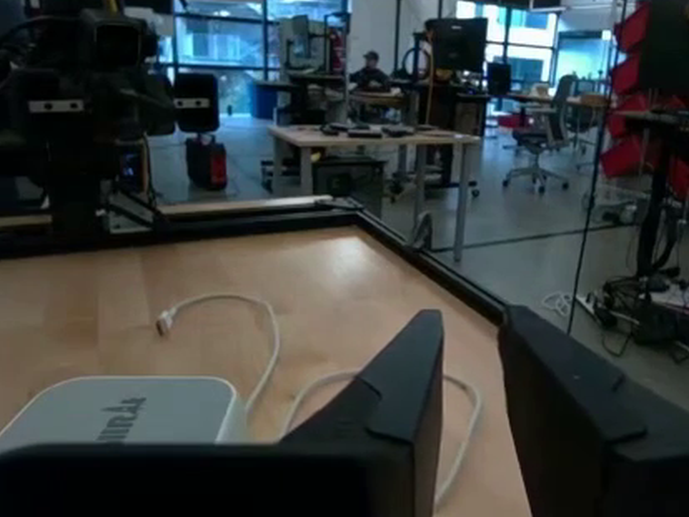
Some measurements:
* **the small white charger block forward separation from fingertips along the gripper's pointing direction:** 3.0 centimetres
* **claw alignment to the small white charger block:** 9.9 centimetres left and 4.4 centimetres down
